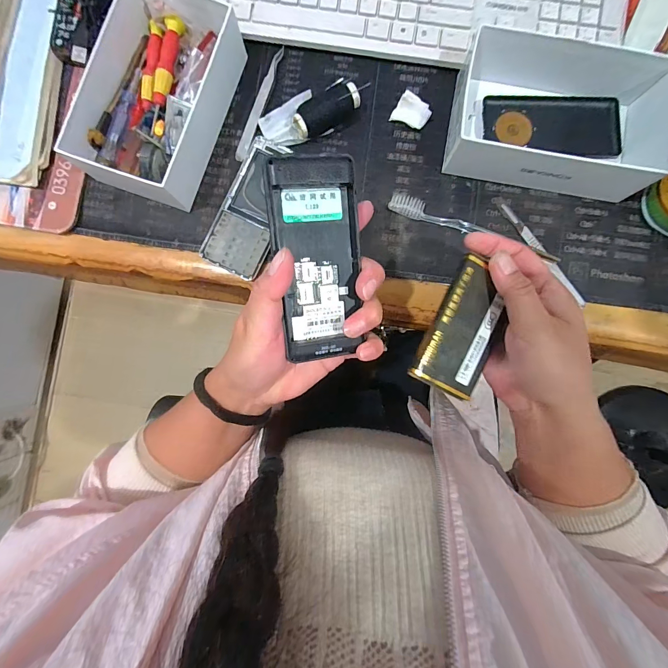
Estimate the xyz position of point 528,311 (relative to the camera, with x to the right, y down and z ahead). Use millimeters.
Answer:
(128, -15, 224)

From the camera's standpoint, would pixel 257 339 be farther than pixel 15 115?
No

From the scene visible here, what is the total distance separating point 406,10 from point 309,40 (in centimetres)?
9.5

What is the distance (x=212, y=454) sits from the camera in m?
0.27

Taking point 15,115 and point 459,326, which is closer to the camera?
point 459,326

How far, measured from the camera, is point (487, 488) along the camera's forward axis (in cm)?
23.6

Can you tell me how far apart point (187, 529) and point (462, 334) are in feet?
0.73

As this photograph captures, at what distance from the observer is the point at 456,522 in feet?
0.73

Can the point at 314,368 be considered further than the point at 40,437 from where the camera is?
No

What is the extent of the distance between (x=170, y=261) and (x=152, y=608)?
0.27 metres

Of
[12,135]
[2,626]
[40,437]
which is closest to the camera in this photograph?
[2,626]

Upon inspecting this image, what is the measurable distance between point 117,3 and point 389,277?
33.0 centimetres

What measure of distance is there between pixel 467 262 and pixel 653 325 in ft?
0.77

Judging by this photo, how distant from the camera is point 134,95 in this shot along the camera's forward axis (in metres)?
0.32

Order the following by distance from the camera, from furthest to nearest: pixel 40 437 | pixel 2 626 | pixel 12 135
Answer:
pixel 40 437 → pixel 12 135 → pixel 2 626

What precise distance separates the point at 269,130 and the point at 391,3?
0.540 feet

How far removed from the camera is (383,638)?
171 millimetres

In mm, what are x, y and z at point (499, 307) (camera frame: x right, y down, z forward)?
(121, -19, 248)

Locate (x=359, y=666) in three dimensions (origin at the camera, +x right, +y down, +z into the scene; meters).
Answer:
(0.012, 0.155, 0.159)

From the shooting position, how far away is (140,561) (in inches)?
7.51

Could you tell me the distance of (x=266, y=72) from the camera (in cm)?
33.2

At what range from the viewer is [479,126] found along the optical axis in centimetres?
32.4

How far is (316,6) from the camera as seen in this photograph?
323 millimetres
